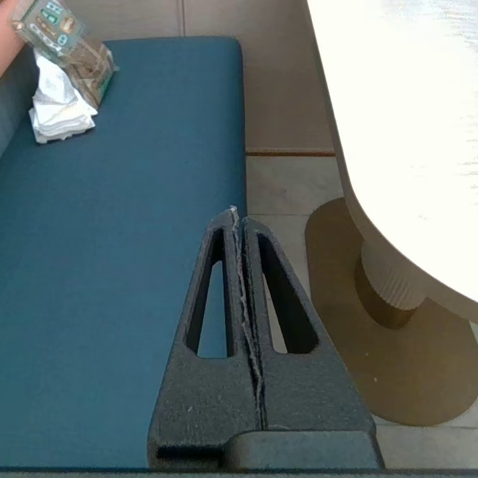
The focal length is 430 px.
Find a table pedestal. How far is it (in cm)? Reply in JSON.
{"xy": [405, 344], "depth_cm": 111.7}
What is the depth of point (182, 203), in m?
0.827
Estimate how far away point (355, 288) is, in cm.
123.8
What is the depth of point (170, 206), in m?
0.823
